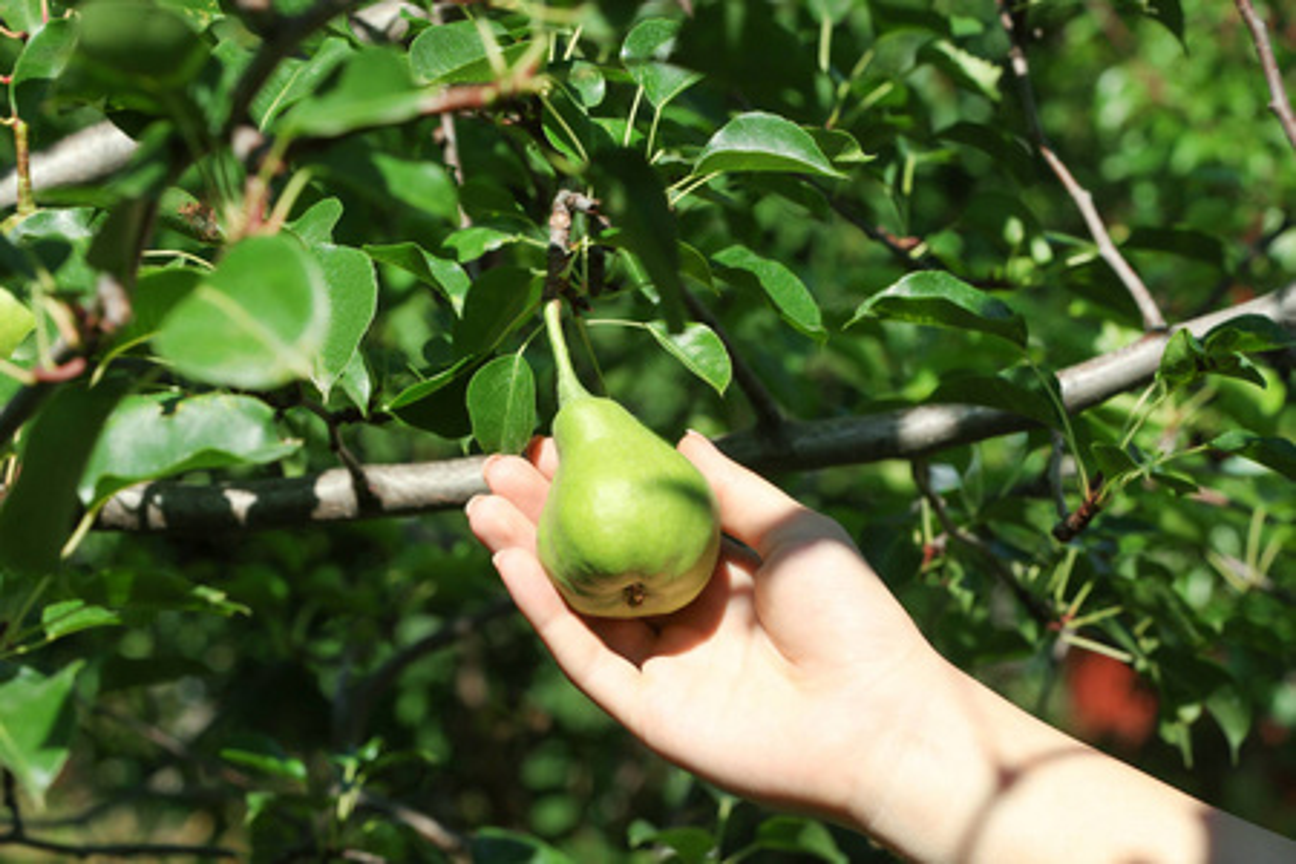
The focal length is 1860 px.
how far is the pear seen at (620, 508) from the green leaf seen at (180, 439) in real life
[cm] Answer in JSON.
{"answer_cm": 14}
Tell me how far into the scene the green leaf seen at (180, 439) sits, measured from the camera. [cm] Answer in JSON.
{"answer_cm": 55}
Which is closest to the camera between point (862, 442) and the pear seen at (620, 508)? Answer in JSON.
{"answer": "pear seen at (620, 508)"}
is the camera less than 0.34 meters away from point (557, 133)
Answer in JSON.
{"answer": false}
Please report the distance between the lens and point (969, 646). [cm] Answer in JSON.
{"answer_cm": 86}
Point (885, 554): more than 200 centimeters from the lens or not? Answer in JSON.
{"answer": false}
